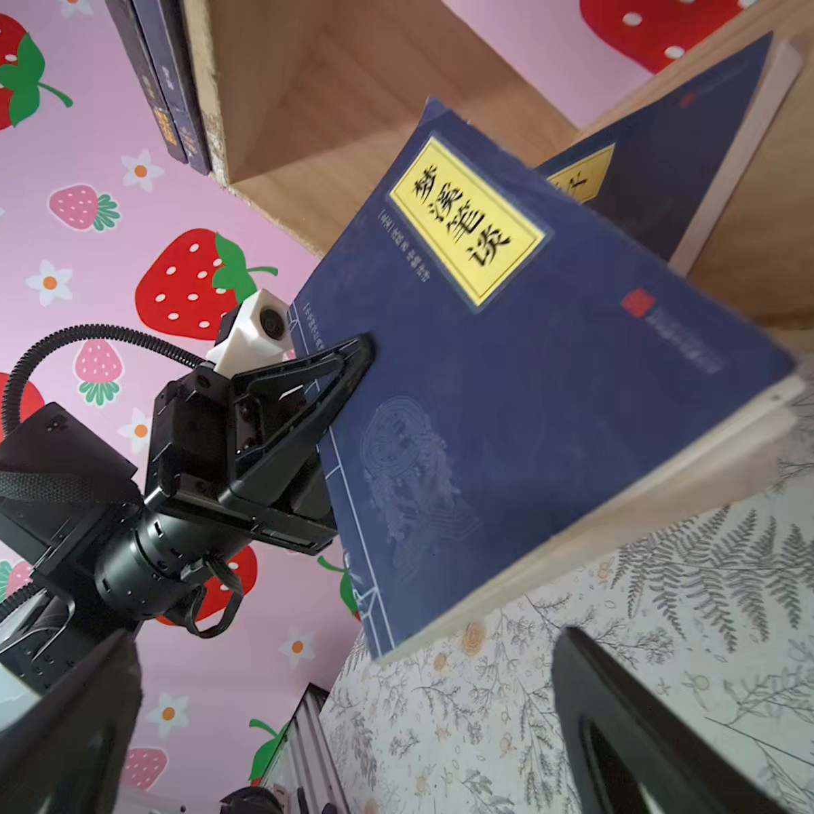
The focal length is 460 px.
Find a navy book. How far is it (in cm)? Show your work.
Pixel: (559, 382)
Endpoints: (360, 609), (629, 236)
Size in the image = sqrt((629 - 360)**2 + (609 - 236)**2) = 460 px
True size ~ 13.8 cm
Depth = focal length * true size / size in the image = 460 * 13.8 / 460 = 13.8 cm
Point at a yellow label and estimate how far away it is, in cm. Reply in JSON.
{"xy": [469, 224], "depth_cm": 17.5}
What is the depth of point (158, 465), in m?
0.198
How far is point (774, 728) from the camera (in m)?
0.253
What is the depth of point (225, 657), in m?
0.726
